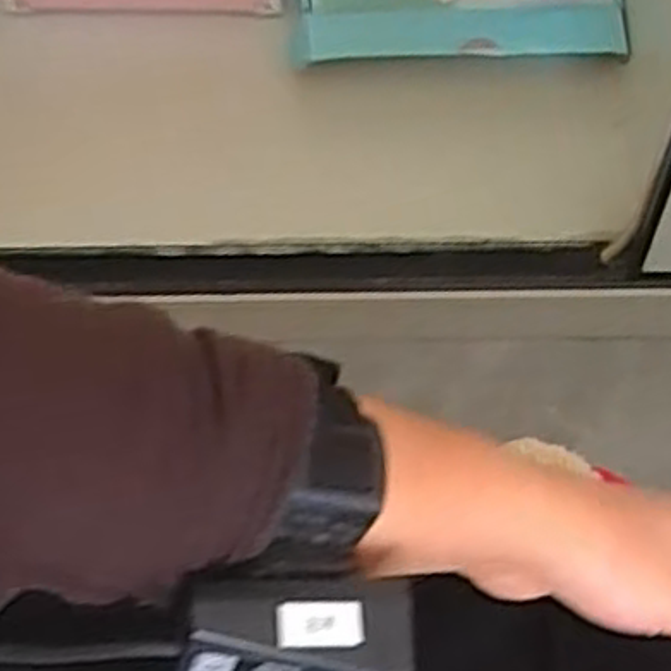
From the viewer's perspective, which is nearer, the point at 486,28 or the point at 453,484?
the point at 453,484

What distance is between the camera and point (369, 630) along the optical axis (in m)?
0.322

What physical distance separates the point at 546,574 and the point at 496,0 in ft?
3.116

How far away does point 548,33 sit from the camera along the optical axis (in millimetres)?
1192

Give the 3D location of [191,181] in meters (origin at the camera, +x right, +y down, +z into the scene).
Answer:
(-0.167, -0.180, 1.309)

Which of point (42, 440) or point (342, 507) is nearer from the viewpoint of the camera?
point (42, 440)

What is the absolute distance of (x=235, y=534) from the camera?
1.029 feet

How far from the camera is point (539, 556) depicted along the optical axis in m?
0.370

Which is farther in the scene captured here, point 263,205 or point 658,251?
point 263,205

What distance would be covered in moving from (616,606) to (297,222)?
37.71 inches

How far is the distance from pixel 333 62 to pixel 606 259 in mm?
366

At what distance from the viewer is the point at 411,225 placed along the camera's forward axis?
1255 millimetres

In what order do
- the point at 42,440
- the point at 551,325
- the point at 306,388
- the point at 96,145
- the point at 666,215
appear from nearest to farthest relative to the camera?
the point at 42,440, the point at 306,388, the point at 666,215, the point at 551,325, the point at 96,145

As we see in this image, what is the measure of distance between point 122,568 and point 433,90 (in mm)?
965

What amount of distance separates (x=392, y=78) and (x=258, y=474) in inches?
37.06

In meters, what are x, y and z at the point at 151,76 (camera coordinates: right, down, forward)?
(-0.205, -0.290, 1.264)

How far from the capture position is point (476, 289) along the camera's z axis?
108.7 centimetres

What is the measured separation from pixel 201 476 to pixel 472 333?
840mm

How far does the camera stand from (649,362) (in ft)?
3.844

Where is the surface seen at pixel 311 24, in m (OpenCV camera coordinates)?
(-0.025, -0.334, 1.207)

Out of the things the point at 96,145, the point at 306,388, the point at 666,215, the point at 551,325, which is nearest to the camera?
the point at 306,388

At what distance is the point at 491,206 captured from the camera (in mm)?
1232

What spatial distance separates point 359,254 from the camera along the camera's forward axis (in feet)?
3.589
